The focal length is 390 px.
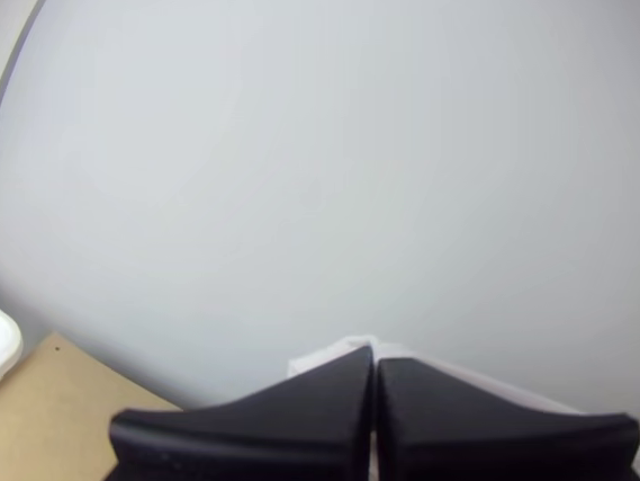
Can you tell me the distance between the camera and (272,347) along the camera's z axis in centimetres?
57.5

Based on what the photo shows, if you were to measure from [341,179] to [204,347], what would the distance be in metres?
0.331

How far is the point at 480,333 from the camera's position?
0.569m

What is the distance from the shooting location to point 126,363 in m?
0.581

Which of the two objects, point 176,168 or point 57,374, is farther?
point 176,168

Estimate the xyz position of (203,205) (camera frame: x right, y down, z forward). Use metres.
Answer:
(-0.167, -0.050, 0.535)

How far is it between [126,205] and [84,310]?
7.82 inches

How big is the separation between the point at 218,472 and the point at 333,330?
541 mm

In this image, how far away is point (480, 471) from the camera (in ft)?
0.118

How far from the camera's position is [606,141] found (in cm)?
50.0

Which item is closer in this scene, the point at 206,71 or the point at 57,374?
the point at 57,374

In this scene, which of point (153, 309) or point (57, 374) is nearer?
point (57, 374)

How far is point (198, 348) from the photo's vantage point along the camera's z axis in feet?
1.890

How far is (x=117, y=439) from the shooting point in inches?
1.62

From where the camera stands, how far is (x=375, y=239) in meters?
0.542

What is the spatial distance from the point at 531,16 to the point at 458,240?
0.380 metres

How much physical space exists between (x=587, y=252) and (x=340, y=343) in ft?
1.449

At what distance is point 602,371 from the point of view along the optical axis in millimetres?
591

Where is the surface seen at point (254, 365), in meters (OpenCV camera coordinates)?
(-0.106, 0.193, 0.582)

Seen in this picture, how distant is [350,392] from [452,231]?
510 millimetres

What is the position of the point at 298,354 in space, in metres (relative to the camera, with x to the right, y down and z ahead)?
(-0.035, 0.173, 0.579)
